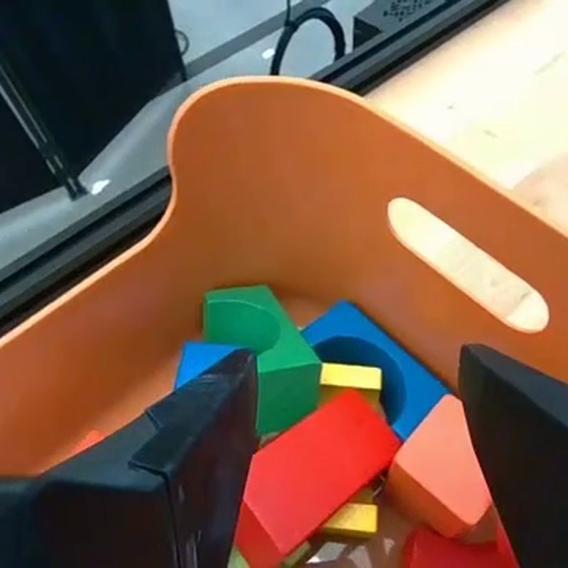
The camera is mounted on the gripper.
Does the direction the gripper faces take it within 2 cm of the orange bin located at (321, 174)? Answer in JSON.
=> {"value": false}
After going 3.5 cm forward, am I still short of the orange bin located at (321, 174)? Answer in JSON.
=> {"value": true}
